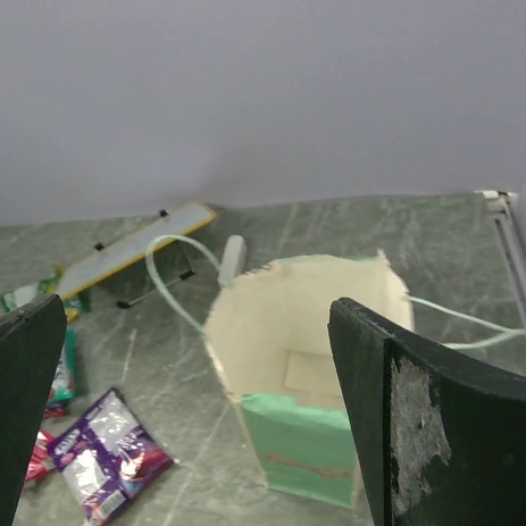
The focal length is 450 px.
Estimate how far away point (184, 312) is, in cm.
77.4
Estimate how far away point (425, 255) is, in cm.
73.2
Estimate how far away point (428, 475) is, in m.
0.088
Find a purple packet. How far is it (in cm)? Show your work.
Position in the image: (108, 458)
Edge pixels: (70, 487), (143, 428)
Span in pixels = √((143 − 70)² + (487 − 428)²) = 94 px
True span ≈ 12.7 cm
Distance from the camera = focal length × true span / span in pixels = 450 × 12.7 / 94 = 60.8 cm
